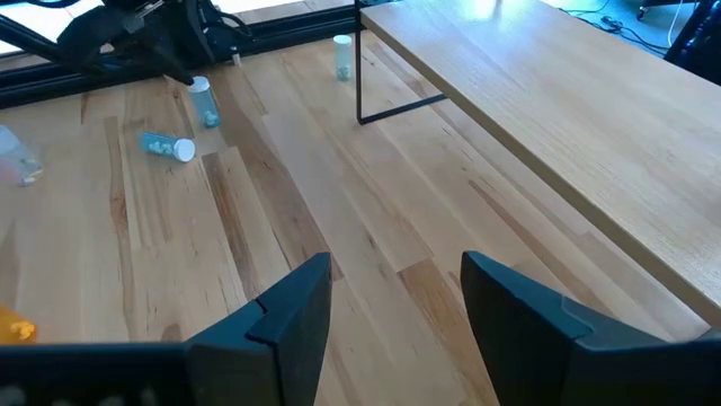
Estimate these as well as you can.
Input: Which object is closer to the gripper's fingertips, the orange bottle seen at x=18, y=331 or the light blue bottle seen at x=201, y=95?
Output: the orange bottle
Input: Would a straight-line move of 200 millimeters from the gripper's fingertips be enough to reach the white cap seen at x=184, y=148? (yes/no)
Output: no
